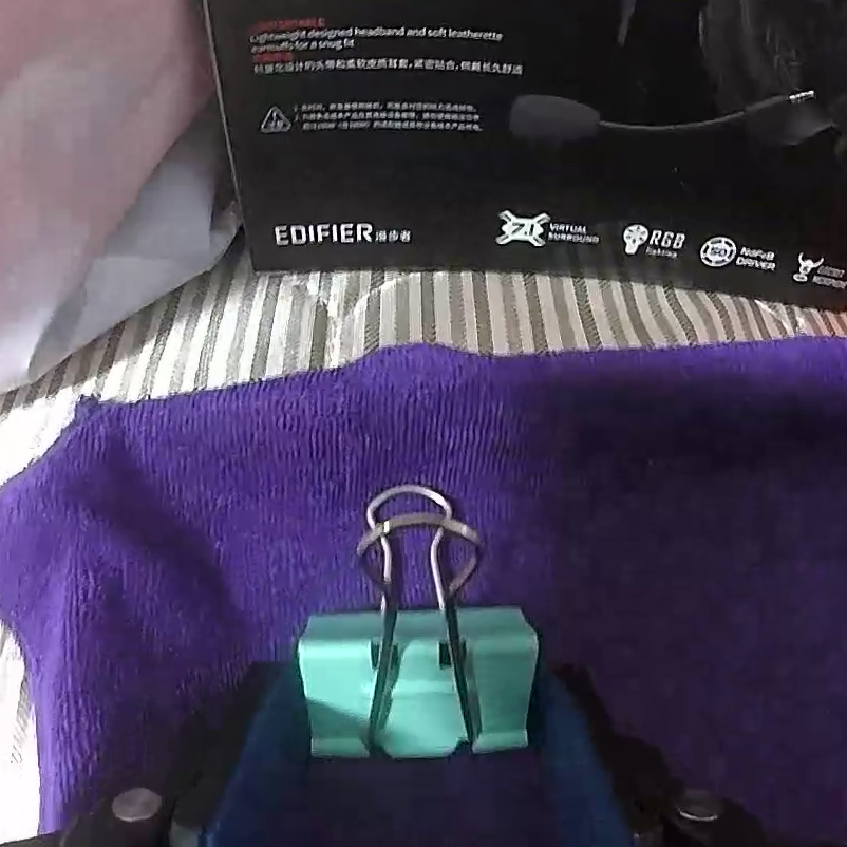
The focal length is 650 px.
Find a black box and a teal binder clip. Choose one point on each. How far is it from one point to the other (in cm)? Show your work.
Black box: pixel (664, 32), depth ~ 11.5 cm
Teal binder clip: pixel (406, 685), depth ~ 11.0 cm
Gap in the image plane ~ 15.7 cm
Depth gap = 11.5 - 11.0 = 0.5 cm
Total distance = sqrt(gap in the image plane**2 + depth gap**2) = sqrt(15.7**2 + 0.5**2) = 15.7 cm
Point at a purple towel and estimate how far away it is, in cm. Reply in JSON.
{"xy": [757, 538], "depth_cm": 14.1}
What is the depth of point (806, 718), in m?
0.122
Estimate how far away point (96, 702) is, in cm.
9.6
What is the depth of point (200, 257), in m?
0.173
